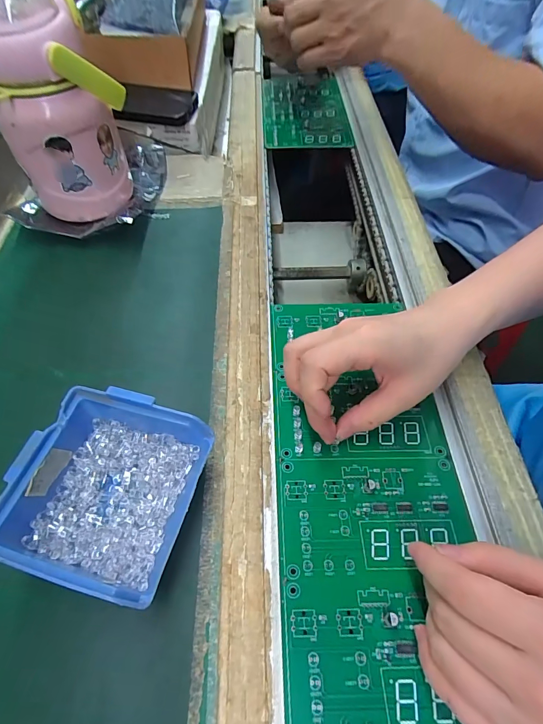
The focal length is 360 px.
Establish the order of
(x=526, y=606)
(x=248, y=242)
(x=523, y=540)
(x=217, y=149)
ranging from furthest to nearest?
(x=217, y=149)
(x=248, y=242)
(x=523, y=540)
(x=526, y=606)

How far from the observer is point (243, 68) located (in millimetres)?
625

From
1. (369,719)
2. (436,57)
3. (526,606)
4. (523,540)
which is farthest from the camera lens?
(436,57)

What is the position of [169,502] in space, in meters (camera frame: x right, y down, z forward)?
(-0.063, 0.087, 0.217)

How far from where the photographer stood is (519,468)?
251mm

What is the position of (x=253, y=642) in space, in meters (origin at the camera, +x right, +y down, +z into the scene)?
(-0.010, 0.153, 0.188)

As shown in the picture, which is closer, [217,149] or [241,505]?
[241,505]

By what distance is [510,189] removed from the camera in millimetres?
592

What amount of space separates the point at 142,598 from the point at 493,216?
701 millimetres

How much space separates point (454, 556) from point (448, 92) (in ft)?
1.593

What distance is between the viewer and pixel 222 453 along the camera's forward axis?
0.250 metres

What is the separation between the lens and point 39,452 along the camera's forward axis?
0.666 feet

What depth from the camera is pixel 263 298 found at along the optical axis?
1.142 feet

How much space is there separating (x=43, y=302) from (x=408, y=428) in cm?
33.1

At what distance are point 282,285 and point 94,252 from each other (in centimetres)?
23.5

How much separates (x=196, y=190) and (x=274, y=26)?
25.9 cm

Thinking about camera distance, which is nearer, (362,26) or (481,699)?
(481,699)

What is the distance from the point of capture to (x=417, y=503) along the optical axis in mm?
246

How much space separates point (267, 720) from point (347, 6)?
0.609 metres

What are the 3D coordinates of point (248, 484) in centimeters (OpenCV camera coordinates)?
(-1.6, 8.3, 24.0)

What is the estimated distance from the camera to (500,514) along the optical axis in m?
0.233

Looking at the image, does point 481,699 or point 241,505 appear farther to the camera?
point 241,505

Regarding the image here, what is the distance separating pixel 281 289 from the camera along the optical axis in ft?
1.658
